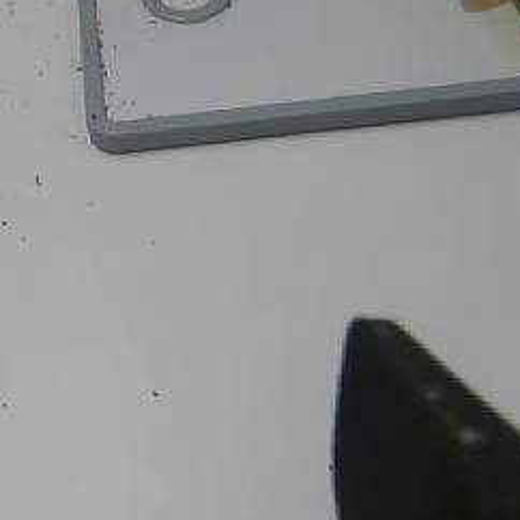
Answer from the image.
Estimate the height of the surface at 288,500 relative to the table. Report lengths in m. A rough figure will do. 0.00
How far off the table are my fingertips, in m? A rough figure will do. 0.22
